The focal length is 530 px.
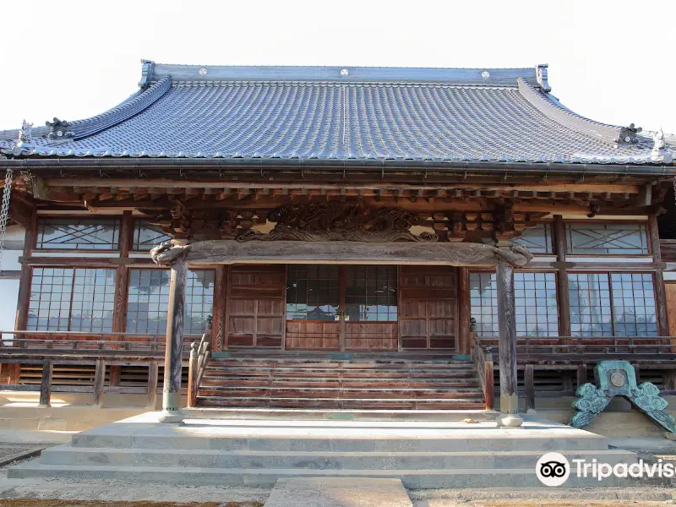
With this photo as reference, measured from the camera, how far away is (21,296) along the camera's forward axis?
12151mm

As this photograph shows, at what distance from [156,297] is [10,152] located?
5215mm

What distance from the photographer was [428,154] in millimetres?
8675

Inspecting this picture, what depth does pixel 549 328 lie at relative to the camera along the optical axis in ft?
39.5

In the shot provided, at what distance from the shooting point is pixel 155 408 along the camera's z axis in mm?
11228

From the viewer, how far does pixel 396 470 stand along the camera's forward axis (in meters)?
7.06

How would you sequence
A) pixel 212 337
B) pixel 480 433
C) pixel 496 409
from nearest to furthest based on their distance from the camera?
pixel 480 433
pixel 496 409
pixel 212 337

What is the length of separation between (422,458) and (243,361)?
5104 mm

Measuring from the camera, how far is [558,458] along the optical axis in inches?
282

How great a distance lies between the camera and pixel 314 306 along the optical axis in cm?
1226

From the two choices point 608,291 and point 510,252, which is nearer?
point 510,252

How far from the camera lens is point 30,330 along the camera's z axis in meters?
12.1

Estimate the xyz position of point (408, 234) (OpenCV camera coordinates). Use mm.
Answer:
(1185, -320, 8929)

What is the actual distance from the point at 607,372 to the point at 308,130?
26.3 ft

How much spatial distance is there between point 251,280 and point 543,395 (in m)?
6.91

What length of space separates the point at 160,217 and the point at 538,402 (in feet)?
28.0

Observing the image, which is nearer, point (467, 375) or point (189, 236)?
point (189, 236)

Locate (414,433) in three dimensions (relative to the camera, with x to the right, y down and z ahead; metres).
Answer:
(1.13, 2.65, 7.84)

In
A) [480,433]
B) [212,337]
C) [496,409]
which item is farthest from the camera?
[212,337]

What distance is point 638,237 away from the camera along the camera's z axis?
12299 millimetres

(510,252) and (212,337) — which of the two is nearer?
(510,252)

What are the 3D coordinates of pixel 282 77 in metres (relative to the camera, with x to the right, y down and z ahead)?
(-1.81, -5.77, 17.47)

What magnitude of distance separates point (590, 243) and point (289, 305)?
7.13 metres
